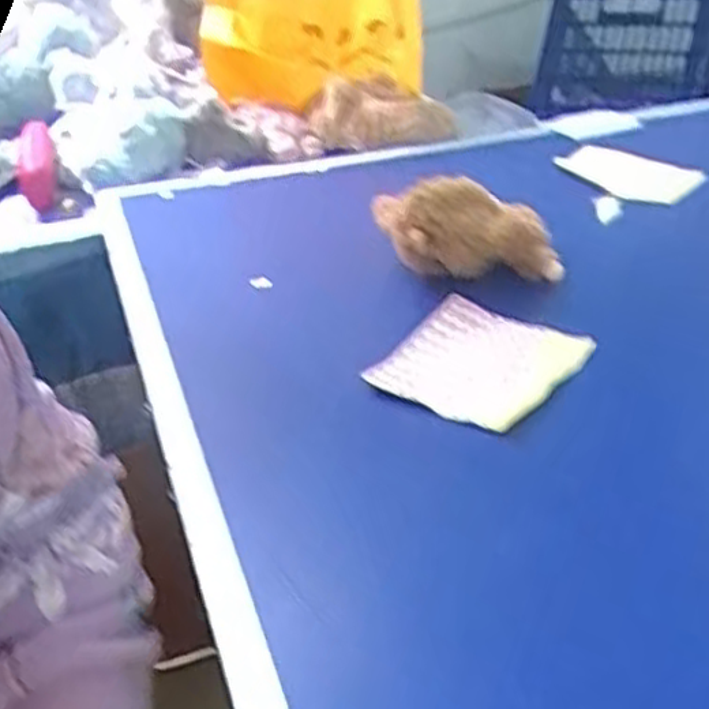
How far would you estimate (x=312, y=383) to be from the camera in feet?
1.796

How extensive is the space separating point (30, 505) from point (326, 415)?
196mm

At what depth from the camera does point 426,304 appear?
0.599 meters

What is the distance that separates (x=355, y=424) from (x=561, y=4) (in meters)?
1.215

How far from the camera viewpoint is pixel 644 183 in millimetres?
770

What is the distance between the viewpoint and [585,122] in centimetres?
93.2

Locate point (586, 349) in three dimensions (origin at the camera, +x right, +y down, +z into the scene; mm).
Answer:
(146, -3, 565)

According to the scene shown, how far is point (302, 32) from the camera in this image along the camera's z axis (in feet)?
2.940

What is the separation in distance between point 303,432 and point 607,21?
1.189 metres

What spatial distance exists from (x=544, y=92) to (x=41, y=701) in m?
1.369

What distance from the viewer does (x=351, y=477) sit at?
51.8 cm

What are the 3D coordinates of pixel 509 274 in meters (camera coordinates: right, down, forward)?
(0.108, -0.056, 0.625)

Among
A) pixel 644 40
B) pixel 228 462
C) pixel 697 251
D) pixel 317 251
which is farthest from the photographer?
pixel 644 40

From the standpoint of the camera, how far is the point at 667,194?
756 millimetres

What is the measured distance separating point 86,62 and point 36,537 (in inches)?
29.03

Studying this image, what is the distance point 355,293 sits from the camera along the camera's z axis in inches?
24.22

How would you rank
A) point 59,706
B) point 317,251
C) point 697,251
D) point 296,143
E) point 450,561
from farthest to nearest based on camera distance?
1. point 296,143
2. point 697,251
3. point 317,251
4. point 450,561
5. point 59,706

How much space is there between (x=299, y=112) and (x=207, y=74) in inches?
4.74

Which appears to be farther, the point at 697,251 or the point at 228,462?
the point at 697,251

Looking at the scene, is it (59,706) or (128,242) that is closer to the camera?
(59,706)

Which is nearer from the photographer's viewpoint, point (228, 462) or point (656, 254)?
point (228, 462)

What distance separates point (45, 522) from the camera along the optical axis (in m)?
0.398

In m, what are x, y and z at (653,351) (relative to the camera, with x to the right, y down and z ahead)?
(0.261, -0.003, 0.785)
